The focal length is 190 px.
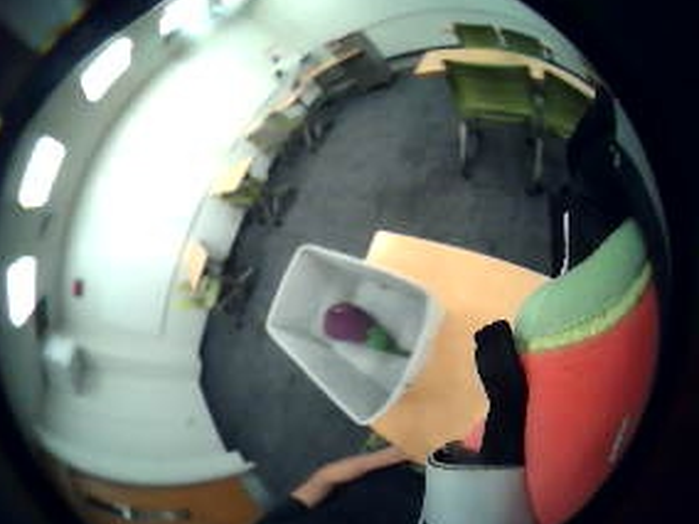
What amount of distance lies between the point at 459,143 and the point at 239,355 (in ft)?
9.746

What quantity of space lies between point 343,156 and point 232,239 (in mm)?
2026

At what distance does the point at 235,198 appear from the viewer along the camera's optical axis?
217.3 cm

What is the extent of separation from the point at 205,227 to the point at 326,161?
192.6cm

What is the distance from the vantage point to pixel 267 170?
276.8 cm

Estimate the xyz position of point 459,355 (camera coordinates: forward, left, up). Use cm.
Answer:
(34.2, -22.7, -18.2)

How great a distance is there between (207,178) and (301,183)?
1409 mm

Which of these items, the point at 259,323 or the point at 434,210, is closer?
the point at 434,210

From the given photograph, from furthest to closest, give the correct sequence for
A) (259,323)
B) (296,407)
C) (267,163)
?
(267,163), (259,323), (296,407)

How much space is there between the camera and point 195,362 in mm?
2141

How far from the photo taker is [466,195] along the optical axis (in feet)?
3.936

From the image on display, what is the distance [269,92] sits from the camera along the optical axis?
7.852 ft

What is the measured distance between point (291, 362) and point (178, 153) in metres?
2.950

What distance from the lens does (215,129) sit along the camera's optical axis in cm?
195.4

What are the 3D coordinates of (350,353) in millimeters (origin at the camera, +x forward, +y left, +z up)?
(451, -10, -225)

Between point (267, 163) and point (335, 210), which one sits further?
point (267, 163)

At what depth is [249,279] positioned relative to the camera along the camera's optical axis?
2.118 metres

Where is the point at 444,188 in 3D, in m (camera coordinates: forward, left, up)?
(1.303, -0.705, 0.524)

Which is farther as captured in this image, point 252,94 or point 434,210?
point 252,94

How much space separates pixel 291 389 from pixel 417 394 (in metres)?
1.394

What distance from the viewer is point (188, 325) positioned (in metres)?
2.190

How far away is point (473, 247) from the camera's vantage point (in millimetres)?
1086

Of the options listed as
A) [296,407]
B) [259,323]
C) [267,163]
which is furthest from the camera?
[267,163]
